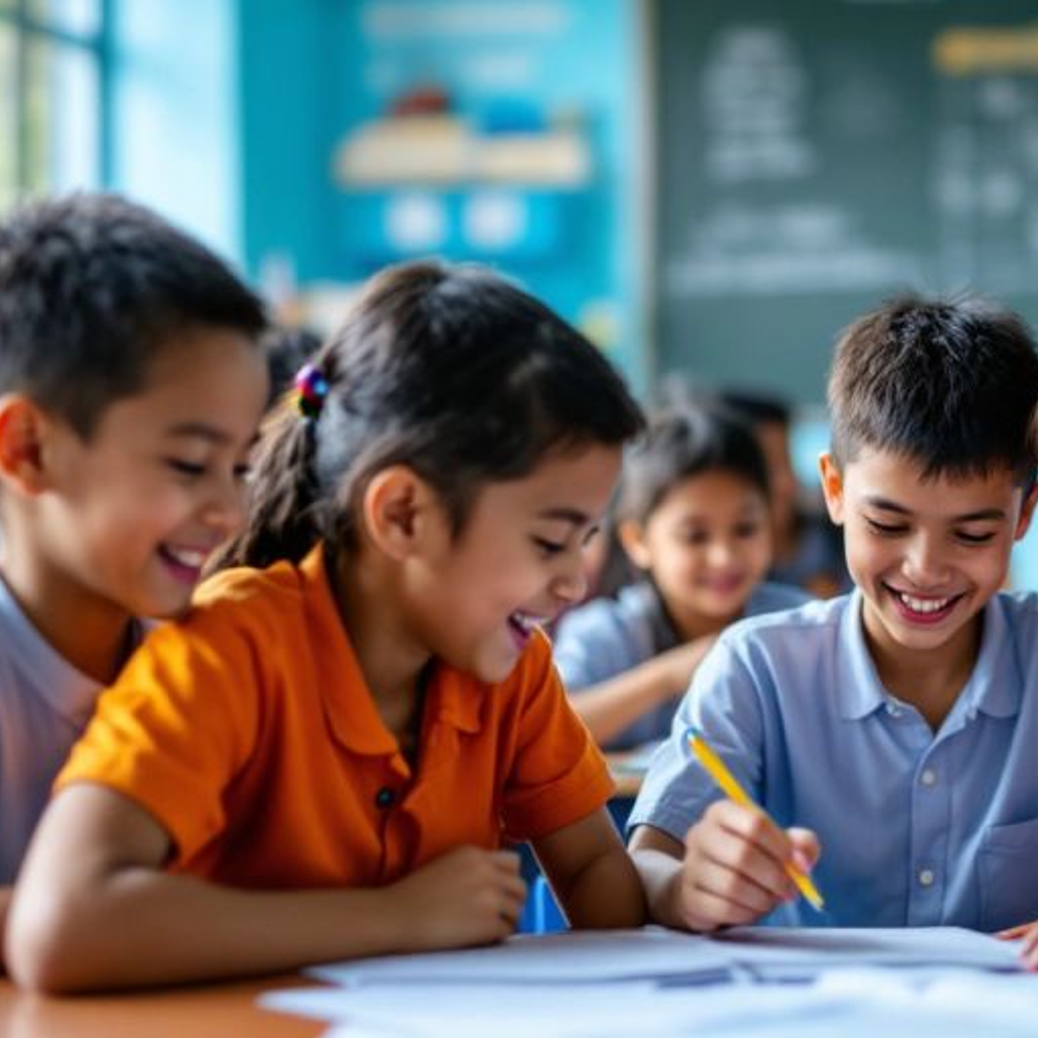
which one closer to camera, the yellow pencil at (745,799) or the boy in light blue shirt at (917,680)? the yellow pencil
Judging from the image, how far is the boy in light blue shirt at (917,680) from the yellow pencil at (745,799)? about 0.367 meters
